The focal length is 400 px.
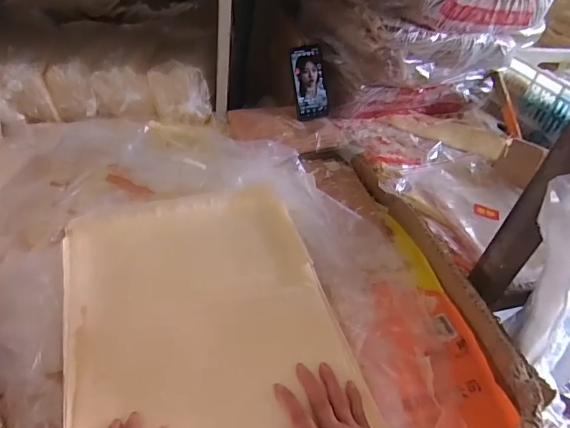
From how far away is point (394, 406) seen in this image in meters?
0.50

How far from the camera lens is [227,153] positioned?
2.553 ft

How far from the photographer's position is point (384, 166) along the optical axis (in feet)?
2.66

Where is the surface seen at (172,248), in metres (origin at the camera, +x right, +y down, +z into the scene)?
(-0.174, 0.053, 0.610)

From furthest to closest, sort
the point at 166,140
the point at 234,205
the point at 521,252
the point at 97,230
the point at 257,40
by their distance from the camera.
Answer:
the point at 257,40 > the point at 166,140 > the point at 234,205 > the point at 97,230 > the point at 521,252

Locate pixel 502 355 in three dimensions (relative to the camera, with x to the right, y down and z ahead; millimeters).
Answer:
(250, 164, 486)

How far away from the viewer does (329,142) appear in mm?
858

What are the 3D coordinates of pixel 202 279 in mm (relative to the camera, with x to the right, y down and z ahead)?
(-121, 96, 583)

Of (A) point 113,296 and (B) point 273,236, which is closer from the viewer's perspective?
(A) point 113,296

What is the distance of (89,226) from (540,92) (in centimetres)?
111.6

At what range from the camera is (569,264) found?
0.40 meters

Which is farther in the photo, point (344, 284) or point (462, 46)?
point (462, 46)

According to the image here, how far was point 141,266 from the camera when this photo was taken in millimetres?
582

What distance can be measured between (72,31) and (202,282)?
69.5 cm

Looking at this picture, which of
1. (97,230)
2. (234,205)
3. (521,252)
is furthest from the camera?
(234,205)

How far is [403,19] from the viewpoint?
817 mm

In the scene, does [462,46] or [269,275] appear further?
[462,46]

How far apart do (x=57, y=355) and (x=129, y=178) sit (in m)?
0.35

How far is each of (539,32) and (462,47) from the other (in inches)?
29.93

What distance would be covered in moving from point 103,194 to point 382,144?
22.55 inches

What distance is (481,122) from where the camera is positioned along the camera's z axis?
3.435 feet

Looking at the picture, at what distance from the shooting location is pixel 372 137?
0.90 m

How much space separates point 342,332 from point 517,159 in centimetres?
51.9
